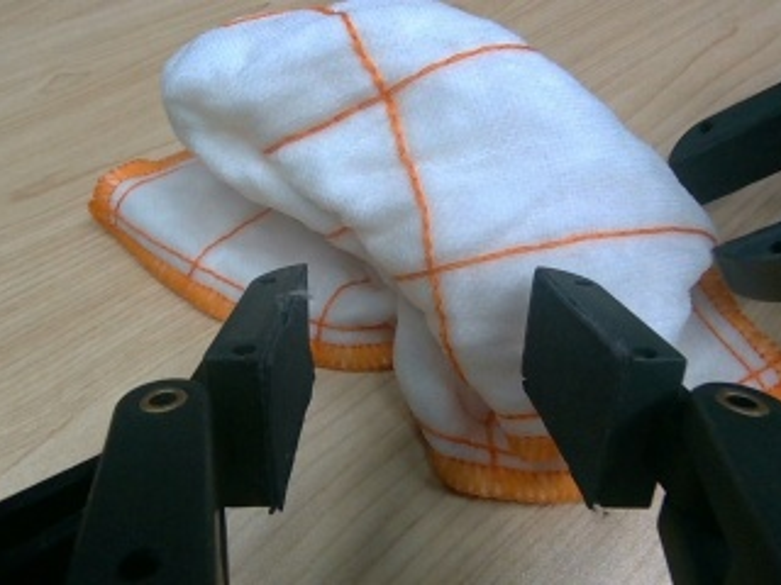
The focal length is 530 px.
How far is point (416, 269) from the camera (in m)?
0.117
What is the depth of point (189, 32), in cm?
24.3
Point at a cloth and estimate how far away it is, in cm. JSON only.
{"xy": [403, 159], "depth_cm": 11.8}
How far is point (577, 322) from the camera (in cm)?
7.7
